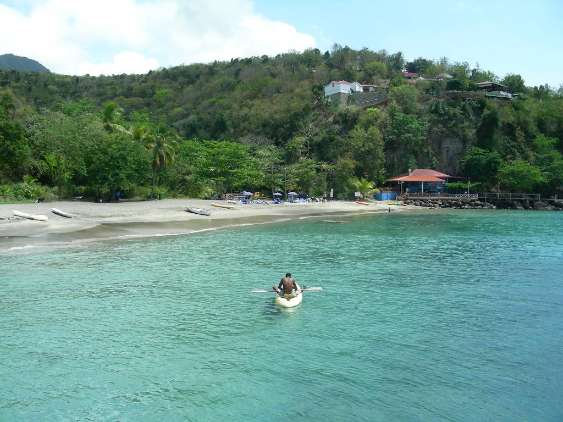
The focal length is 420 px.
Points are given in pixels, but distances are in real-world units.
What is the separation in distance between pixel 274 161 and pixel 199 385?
2254 inches

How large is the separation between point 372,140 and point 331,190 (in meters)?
12.3

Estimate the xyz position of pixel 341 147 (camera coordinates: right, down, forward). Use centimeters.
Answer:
(1073, -1143, 7469)

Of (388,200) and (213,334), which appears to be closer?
(213,334)

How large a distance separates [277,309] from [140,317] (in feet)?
13.9

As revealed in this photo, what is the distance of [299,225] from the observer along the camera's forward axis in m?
38.3

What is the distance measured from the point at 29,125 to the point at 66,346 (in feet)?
165

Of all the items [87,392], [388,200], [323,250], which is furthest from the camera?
[388,200]

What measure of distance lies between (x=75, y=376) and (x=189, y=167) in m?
45.0

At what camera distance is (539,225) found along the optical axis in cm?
4125

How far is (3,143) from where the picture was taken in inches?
1421

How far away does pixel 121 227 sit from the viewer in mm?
29828

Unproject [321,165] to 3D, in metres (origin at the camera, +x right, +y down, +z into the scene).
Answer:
(6.67, -7.58, 68.50)

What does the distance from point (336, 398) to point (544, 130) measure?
86.4m

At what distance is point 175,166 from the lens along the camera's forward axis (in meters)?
51.8

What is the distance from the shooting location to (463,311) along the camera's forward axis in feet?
44.1

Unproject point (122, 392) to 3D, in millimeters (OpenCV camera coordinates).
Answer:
(-3156, 3604, 8258)

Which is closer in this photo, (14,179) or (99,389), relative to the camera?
(99,389)

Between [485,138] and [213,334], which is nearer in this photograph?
[213,334]

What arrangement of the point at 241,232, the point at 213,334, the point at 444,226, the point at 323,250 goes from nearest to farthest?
the point at 213,334 < the point at 323,250 < the point at 241,232 < the point at 444,226

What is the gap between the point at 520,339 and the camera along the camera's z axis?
1107 centimetres

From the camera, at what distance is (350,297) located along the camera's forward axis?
48.9 ft

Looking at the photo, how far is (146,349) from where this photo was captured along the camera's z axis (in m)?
10.2
